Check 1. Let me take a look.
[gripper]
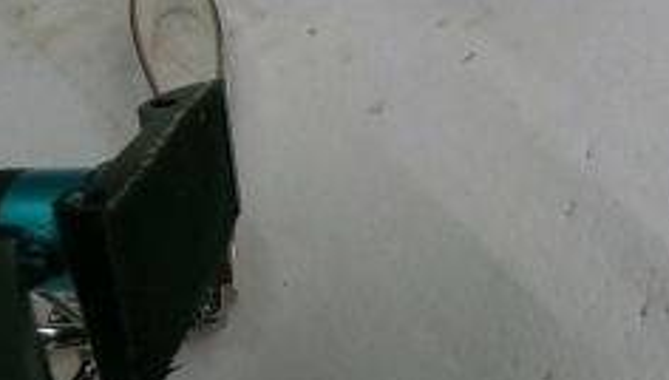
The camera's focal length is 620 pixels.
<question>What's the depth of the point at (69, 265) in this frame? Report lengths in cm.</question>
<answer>About 7.4 centimeters</answer>
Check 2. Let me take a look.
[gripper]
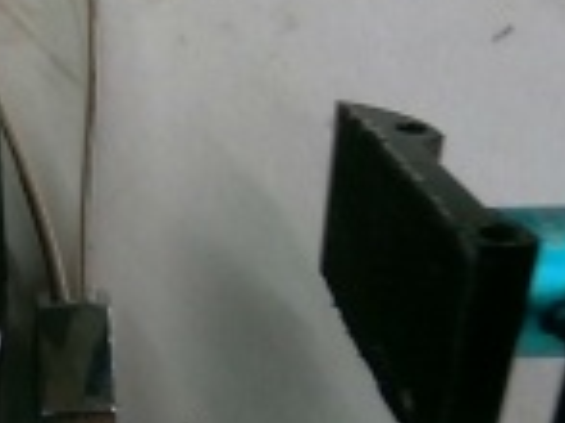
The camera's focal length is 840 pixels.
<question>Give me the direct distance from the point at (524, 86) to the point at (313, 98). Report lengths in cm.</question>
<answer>About 3.3 centimeters</answer>
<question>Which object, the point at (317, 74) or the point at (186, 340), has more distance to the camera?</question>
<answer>The point at (317, 74)</answer>
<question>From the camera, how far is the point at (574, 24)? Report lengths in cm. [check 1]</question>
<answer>About 17.6 centimeters</answer>
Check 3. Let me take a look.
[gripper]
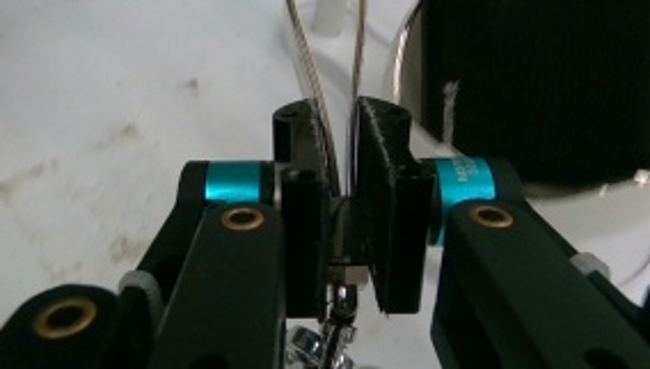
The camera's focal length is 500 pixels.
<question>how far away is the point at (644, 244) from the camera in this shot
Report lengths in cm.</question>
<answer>About 25.9 centimeters</answer>
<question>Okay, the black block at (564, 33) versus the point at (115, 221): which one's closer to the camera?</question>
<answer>The black block at (564, 33)</answer>
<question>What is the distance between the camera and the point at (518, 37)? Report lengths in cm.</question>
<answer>About 20.5 centimeters</answer>
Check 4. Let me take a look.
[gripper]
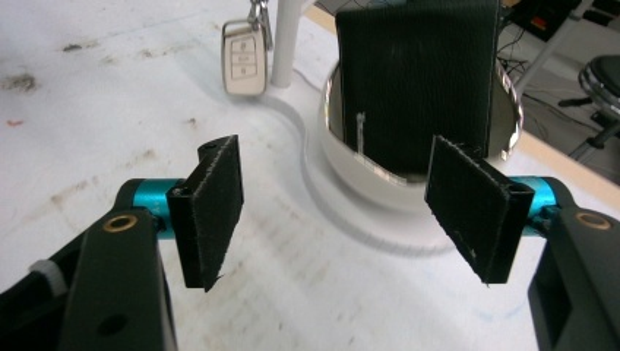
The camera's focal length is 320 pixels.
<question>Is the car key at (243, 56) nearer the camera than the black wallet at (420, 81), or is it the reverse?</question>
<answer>The black wallet</answer>
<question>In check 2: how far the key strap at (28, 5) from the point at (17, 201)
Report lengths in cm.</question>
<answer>About 3.5 centimeters</answer>
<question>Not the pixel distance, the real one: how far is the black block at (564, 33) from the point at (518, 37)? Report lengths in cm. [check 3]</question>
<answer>About 1.7 centimeters</answer>
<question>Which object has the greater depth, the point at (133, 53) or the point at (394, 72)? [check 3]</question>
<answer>The point at (133, 53)</answer>
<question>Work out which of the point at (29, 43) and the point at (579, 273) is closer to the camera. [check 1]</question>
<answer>The point at (579, 273)</answer>
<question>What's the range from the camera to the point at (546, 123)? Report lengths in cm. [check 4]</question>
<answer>About 150.0 centimeters</answer>
